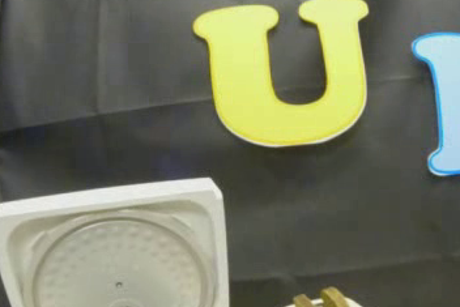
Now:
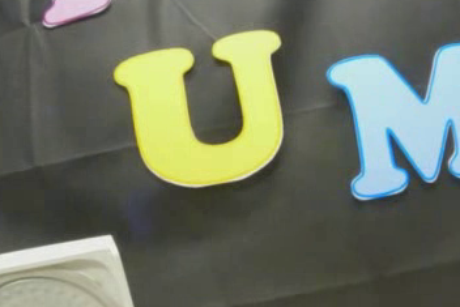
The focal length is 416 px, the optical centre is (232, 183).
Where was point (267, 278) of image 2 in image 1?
[334, 249]
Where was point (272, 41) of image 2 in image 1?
[360, 7]
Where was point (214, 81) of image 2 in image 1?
[299, 41]
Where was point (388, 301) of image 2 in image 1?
[451, 281]
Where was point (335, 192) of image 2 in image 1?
[411, 165]
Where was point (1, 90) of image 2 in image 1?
[66, 37]
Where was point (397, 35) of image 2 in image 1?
out of view
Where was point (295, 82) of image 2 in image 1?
[378, 52]
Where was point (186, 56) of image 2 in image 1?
[271, 14]
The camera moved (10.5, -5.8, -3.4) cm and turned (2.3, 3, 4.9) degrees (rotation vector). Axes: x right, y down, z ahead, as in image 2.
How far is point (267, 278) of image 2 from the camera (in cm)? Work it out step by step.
In image 1: (334, 249)
Lens distortion: too large to triangulate
Depth: about 85.7 cm
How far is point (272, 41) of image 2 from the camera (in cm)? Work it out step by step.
In image 1: (360, 7)
Lens distortion: too large to triangulate
Depth: about 82.9 cm
